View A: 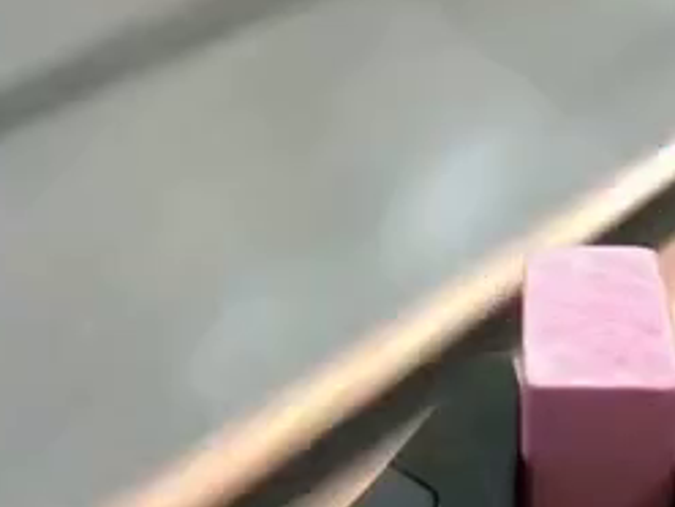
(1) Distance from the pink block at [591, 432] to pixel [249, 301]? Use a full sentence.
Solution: The straight-line distance between pixel [249, 301] and the pink block at [591, 432] is 1.5 meters.
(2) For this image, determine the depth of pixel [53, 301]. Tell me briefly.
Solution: The z-distance from the camera to pixel [53, 301] is 1.5 meters.
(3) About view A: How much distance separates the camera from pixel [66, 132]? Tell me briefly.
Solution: Along the camera's viewing axis, pixel [66, 132] is 1.8 meters out.
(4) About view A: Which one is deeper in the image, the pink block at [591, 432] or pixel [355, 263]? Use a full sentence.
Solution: Of the two, pixel [355, 263] and the pink block at [591, 432], the farther is pixel [355, 263].
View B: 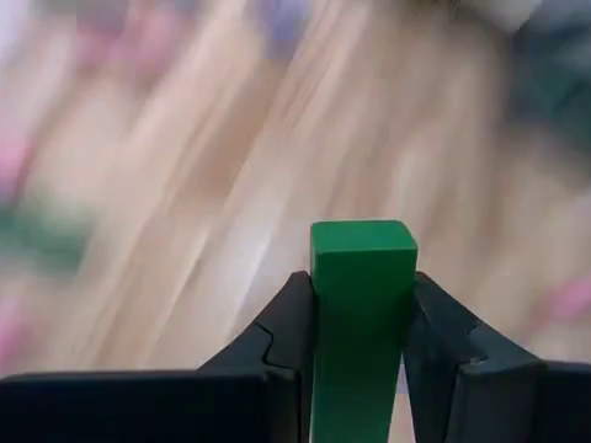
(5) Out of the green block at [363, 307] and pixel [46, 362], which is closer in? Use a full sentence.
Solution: Weighing the green block at [363, 307] against pixel [46, 362] for camera distance, the nearer is the green block at [363, 307].
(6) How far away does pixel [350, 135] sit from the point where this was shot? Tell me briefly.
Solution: Pixel [350, 135] lies at roughly 0.4 meters from the camera.
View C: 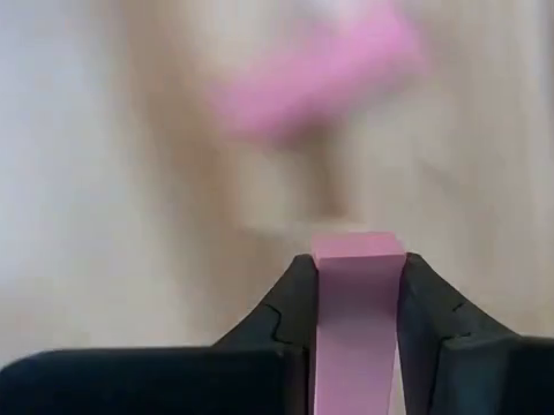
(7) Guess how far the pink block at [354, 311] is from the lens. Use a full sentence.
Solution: The range from the camera to the pink block at [354, 311] is 0.1 meters.
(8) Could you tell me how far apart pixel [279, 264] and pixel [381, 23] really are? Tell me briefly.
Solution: As the crow flies, pixel [279, 264] to pixel [381, 23] is 0.1 meters.
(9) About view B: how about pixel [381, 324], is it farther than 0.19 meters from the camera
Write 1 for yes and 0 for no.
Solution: 0
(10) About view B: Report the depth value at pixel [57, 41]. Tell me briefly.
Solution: The z-distance from the camera to pixel [57, 41] is 0.3 meters.
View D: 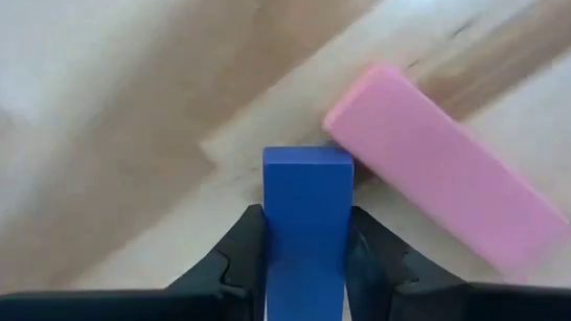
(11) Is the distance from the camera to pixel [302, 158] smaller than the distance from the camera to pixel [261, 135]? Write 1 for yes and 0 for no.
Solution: 1
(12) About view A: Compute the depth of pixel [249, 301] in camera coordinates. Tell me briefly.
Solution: Pixel [249, 301] is at a depth of 1.5 meters.
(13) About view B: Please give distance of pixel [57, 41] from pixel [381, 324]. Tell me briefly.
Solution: distance from pixel [57, 41] to pixel [381, 324] is roughly 0.4 meters
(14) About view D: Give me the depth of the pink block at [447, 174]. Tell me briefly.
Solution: The depth of the pink block at [447, 174] is 0.1 meters.
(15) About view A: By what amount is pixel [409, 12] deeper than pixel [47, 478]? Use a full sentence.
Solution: The camera's distance to pixel [409, 12] is greater than its distance to pixel [47, 478] by 0.7 meters.
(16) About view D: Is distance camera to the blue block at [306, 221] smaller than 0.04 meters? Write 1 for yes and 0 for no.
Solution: 0
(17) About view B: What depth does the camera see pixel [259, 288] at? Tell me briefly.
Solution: Pixel [259, 288] sits 0.3 meters from the camera.
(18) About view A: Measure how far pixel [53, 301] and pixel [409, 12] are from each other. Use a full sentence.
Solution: Pixel [409, 12] lies at a distance from pixel [53, 301] of about 1.0 meters.
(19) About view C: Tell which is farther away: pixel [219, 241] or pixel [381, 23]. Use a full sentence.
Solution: Comparing pixel [381, 23] and pixel [219, 241], the more distant object is pixel [219, 241].
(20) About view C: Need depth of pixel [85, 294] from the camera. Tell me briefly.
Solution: The camera sees pixel [85, 294] at a depth of 0.2 meters.
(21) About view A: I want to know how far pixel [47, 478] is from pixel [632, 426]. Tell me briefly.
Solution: Pixel [47, 478] and pixel [632, 426] sit about 1.4 meters from each other.
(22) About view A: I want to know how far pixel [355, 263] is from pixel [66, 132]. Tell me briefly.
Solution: distance from pixel [355, 263] to pixel [66, 132] is roughly 0.6 meters
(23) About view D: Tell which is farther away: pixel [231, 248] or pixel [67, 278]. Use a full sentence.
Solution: Between pixel [231, 248] and pixel [67, 278], the greater distance from the camera belongs to pixel [67, 278].
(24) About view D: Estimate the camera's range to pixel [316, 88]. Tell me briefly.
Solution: Along the camera's viewing axis, pixel [316, 88] is 0.1 meters out.
